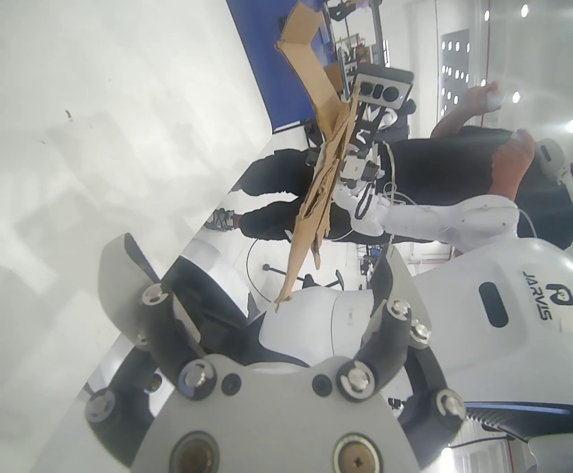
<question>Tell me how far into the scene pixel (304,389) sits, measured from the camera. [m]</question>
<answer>approximately 0.06 m</answer>
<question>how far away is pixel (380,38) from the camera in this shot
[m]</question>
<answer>approximately 1.36 m</answer>
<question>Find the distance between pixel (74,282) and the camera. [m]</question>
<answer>approximately 0.21 m</answer>
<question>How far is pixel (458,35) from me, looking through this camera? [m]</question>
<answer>approximately 4.43 m</answer>
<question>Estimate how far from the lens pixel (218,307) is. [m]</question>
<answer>approximately 0.90 m</answer>
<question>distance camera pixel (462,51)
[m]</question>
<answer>approximately 4.47 m</answer>
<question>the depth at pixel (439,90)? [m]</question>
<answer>approximately 4.98 m</answer>
